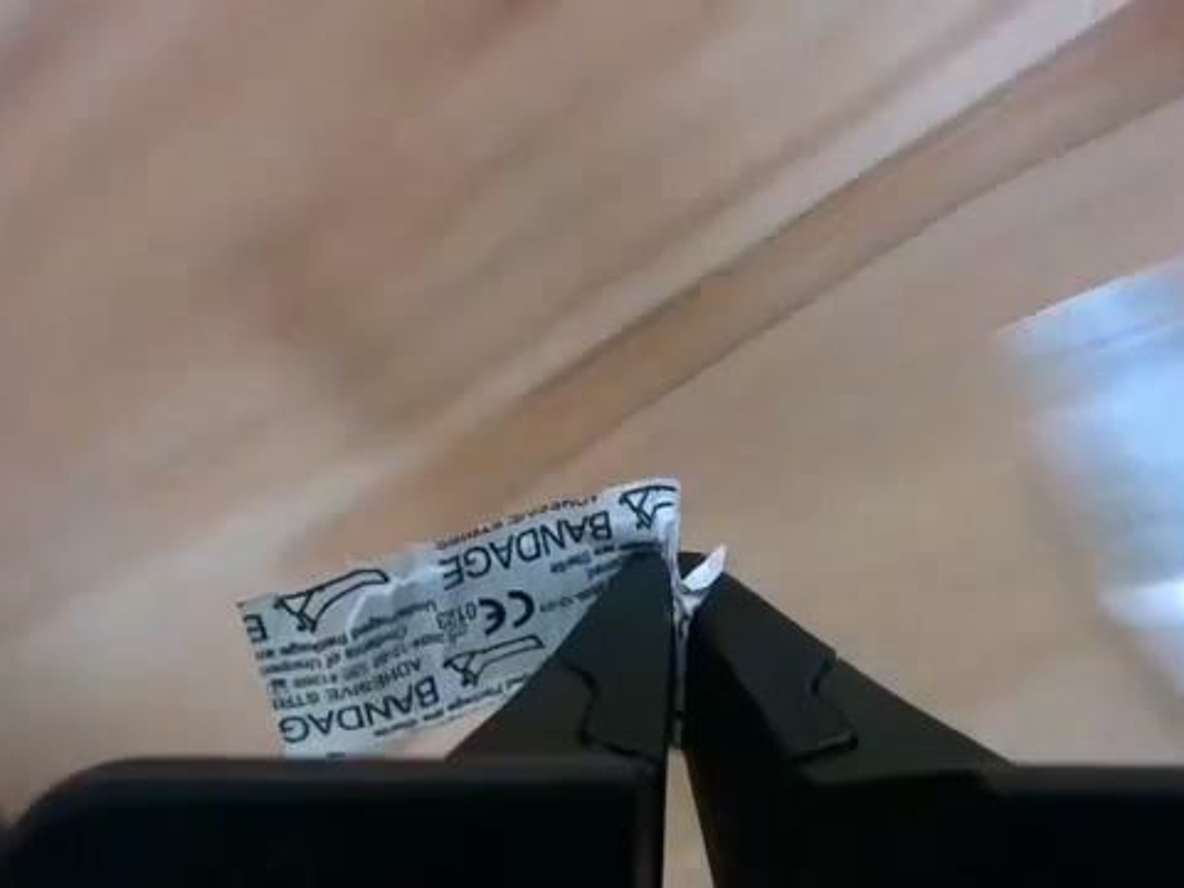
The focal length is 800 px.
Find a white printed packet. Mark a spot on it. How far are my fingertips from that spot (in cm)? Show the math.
Where the fingertips would meet: pixel (661, 590), depth ≈ 11.0 cm
White printed packet: pixel (403, 645), depth ≈ 10.5 cm
Forward = object depth - fingertip depth = 10.5 - 11.0 = -0.5 cm
Right of the fingertips ≈ -3.4 cm
Down from the fingertips ≈ 0.6 cm
Total distance = √(forward² + right² + down²) = √((-0.5)² + (-3.4)² + 0.6²) = 3.5 cm
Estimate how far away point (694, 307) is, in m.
0.116
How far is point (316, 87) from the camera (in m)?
0.110
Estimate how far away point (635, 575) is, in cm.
9.3
